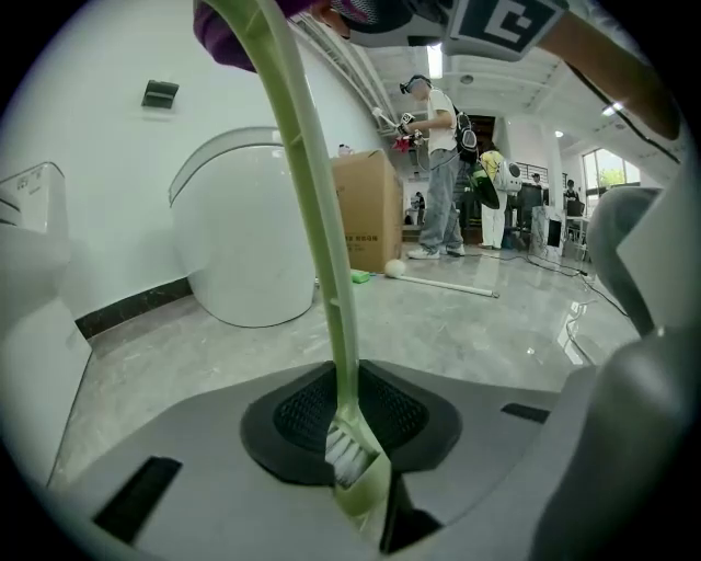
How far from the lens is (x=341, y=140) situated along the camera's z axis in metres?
1.691

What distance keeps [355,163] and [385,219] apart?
1.102ft

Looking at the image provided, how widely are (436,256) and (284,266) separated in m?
1.269

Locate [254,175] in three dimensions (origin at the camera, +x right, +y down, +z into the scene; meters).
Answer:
(-0.183, -0.207, 0.268)

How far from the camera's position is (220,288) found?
362 mm

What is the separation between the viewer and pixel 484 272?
0.795 metres

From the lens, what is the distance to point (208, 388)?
0.690 ft

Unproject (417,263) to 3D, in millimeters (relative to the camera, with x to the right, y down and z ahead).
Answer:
(492, -116, 1086)

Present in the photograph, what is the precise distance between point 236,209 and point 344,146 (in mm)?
1154

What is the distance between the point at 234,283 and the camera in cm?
34.8

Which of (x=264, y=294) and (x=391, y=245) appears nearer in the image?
(x=264, y=294)

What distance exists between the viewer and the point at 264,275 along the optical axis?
0.356 metres

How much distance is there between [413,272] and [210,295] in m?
0.894

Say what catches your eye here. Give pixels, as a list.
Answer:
- toilet brush [318, 219]

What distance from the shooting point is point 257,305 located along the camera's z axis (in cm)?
37.6

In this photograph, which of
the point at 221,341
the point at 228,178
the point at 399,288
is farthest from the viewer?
the point at 399,288

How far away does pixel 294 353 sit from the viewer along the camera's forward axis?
0.310 m

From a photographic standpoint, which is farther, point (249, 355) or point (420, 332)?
point (420, 332)
